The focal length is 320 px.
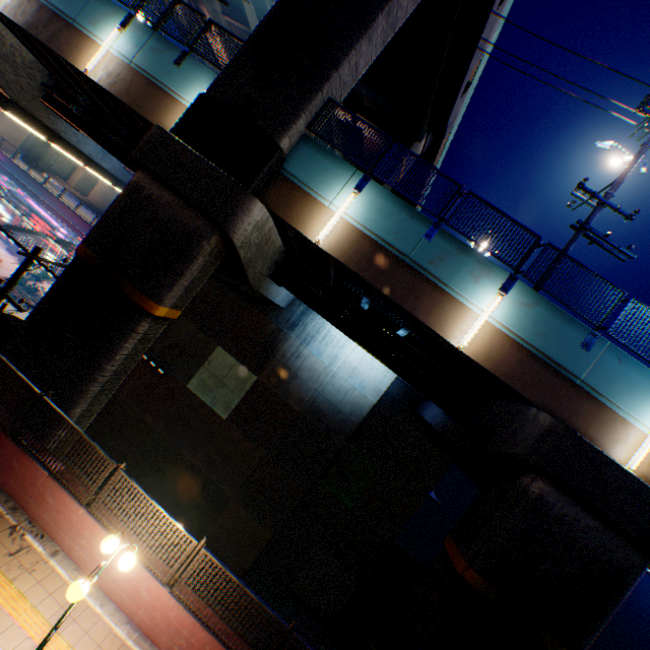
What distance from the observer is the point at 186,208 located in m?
9.39

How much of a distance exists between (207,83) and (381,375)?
574 inches

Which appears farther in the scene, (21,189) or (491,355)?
(21,189)

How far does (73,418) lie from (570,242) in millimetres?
15543

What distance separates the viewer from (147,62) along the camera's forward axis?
424 inches

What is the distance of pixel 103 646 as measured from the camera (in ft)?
20.6

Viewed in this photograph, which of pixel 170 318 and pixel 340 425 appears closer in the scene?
pixel 170 318

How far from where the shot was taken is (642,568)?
7.55 meters

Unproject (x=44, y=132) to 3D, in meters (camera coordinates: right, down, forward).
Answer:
(-14.88, -10.20, 17.22)

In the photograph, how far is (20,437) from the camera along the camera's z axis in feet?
24.7

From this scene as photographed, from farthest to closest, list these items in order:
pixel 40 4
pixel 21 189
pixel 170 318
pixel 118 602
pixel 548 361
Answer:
pixel 21 189 → pixel 40 4 → pixel 170 318 → pixel 548 361 → pixel 118 602

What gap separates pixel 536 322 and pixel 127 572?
38.0 feet

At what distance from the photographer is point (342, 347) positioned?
18.2m

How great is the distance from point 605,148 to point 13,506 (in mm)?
19609

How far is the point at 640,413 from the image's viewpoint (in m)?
8.44

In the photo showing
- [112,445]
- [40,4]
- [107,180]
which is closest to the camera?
[40,4]

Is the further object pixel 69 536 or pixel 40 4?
pixel 40 4

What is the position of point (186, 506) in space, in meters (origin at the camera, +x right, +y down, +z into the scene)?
(-7.77, 10.16, 18.22)

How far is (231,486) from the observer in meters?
18.1

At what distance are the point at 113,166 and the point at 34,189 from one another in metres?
23.8

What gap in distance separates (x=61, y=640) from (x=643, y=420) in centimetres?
1371

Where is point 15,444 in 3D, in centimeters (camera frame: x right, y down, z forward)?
(-719, 277, 755)

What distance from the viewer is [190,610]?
22.2ft
